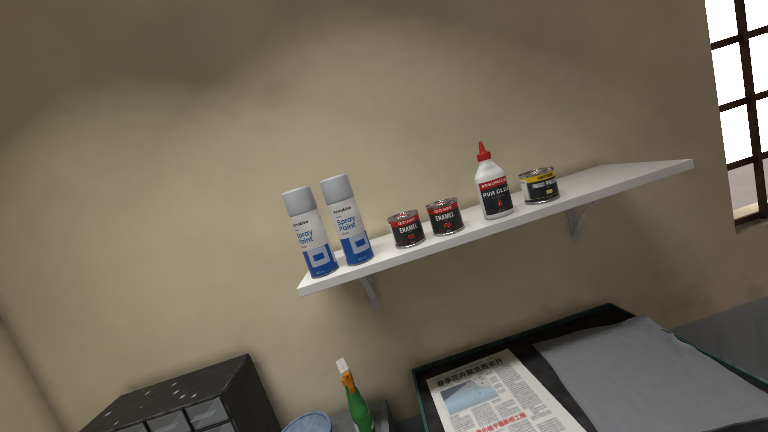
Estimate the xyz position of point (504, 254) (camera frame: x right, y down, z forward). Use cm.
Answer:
(37.4, 12.0, 84.5)

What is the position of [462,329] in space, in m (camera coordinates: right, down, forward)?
(0.251, 0.362, 0.868)

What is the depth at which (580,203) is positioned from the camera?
587 millimetres

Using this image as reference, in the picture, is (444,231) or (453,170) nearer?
(444,231)

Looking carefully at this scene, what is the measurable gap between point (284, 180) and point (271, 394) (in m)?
0.672

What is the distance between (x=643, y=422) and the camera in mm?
536

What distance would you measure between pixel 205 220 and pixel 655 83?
1376mm

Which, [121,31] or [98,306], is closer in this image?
[121,31]

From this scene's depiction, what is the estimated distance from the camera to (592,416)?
57.4cm

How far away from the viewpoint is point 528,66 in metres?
0.778

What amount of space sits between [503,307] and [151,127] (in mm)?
1150

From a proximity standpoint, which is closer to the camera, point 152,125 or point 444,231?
point 444,231

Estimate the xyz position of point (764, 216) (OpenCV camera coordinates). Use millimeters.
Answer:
(1284, 2, 918)

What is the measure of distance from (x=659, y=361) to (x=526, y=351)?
0.287m

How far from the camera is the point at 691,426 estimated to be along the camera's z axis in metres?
0.506

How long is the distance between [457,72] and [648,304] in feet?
3.191

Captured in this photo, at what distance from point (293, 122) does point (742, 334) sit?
5.370 ft

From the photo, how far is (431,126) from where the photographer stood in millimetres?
782

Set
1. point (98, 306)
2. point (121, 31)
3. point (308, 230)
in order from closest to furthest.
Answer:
point (308, 230)
point (121, 31)
point (98, 306)

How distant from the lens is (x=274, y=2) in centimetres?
71.7

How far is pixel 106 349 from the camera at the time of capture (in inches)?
31.74

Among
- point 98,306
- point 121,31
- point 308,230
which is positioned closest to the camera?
point 308,230

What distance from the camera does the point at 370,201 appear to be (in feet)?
2.620
